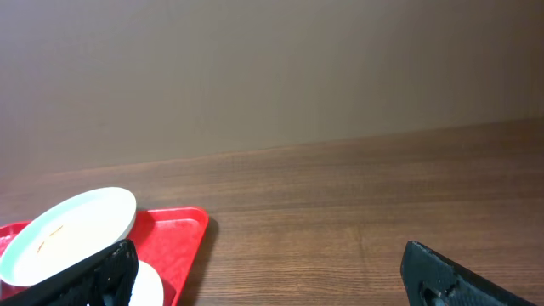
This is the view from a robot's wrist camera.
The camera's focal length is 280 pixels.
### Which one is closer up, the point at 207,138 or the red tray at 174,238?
red tray at 174,238

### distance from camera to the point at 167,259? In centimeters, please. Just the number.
35.9

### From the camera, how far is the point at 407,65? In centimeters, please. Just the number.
53.6

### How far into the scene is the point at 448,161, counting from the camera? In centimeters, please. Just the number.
46.9

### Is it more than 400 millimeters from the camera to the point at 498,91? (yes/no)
yes

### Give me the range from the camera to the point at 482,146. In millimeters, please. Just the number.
498

